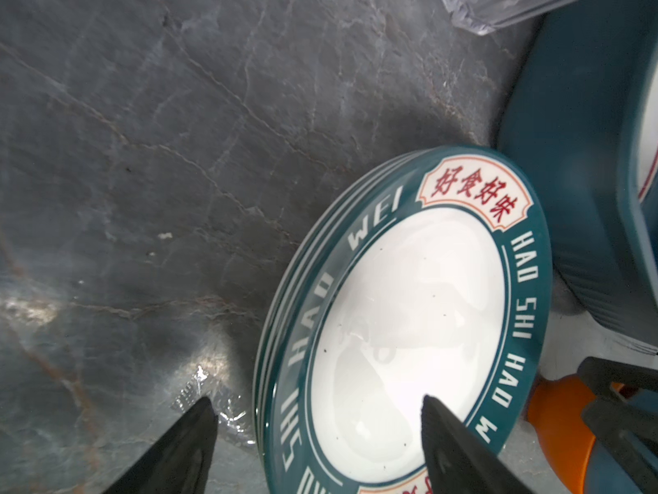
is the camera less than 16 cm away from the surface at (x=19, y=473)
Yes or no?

Yes.

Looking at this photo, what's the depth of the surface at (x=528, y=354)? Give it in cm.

Around 19.9 cm.

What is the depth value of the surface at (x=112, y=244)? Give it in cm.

Around 9.3 cm.

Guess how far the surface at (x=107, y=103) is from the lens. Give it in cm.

Around 8.7 cm.

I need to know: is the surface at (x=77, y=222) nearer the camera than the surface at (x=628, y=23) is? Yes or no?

Yes.

